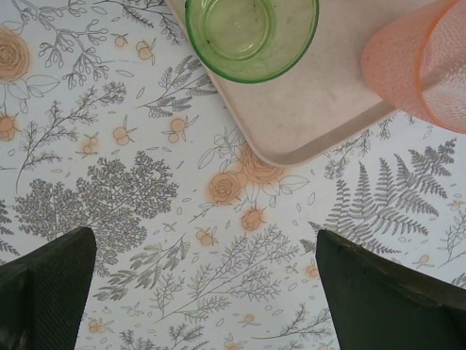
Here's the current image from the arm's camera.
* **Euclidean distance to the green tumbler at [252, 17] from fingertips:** 19cm
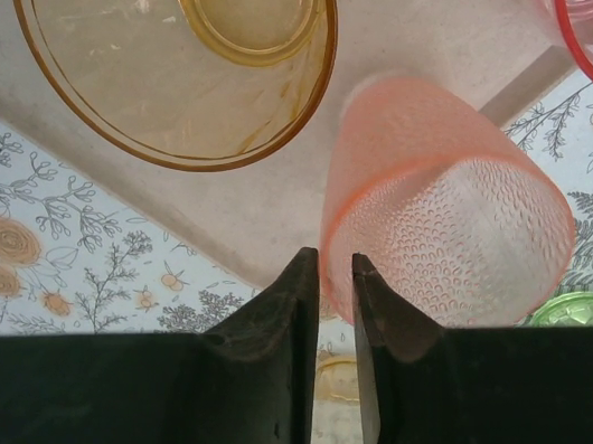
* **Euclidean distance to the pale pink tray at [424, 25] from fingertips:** 11cm
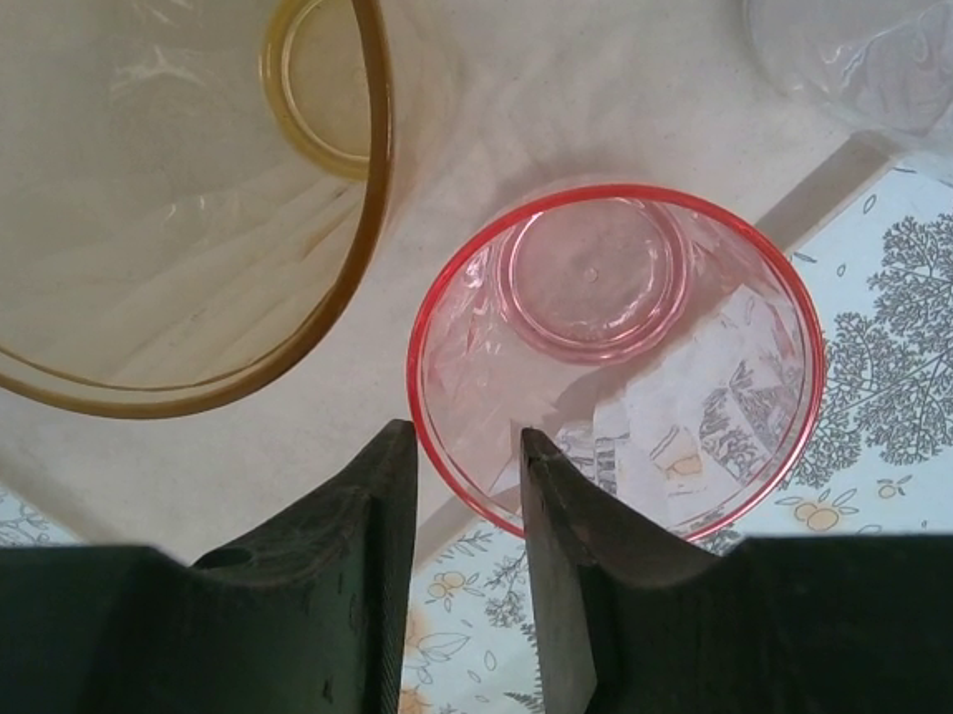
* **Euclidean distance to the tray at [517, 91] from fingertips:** 11cm
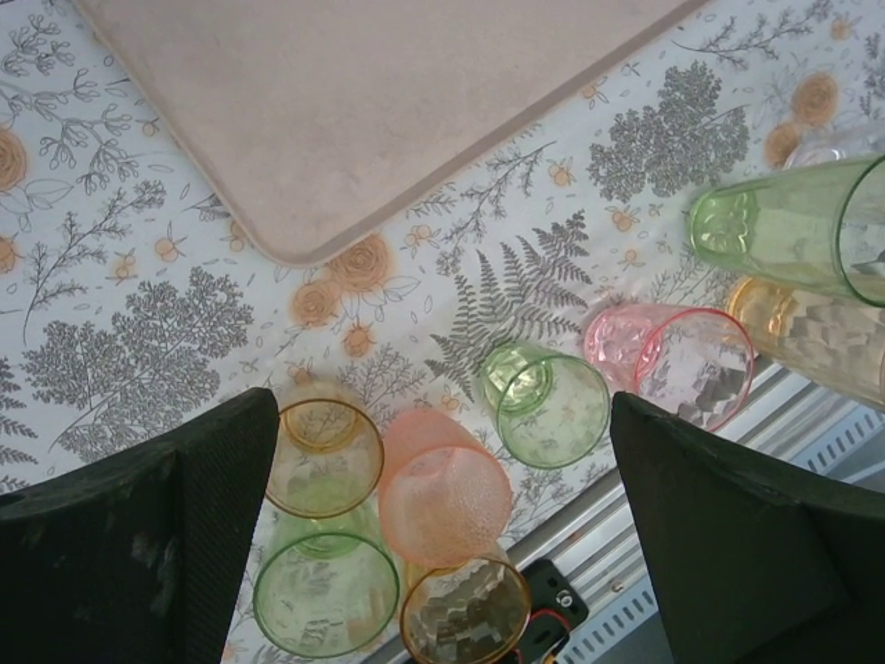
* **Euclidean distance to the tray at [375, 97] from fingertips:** 26cm
